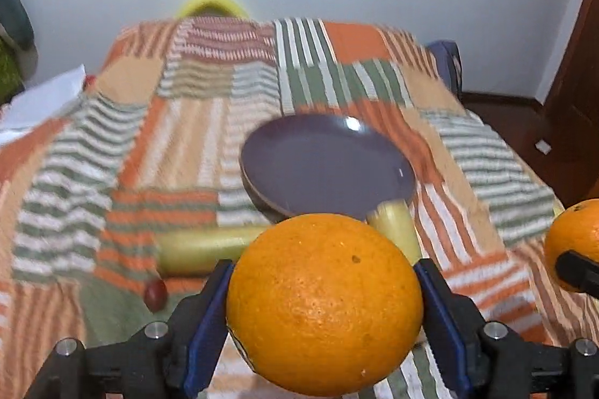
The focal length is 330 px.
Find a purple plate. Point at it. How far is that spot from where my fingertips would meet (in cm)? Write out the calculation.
Where the fingertips would meet: at (326, 266), depth ≈ 13.1 cm
Purple plate: at (310, 162), depth ≈ 37.2 cm
Ahead = object depth − fingertip depth = 37.2 − 13.1 = 24.1 cm
Right of the fingertips ≈ -1.9 cm
Down from the fingertips ≈ -5.5 cm
Distance = √(ahead² + right² + down²) = √(24.1² + (-1.9)² + (-5.5)²) = 24.8 cm
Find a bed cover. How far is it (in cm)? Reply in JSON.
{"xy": [68, 208], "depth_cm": 25.6}
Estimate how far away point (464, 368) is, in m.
0.07
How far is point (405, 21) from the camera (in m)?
1.44
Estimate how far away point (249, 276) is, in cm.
9.3
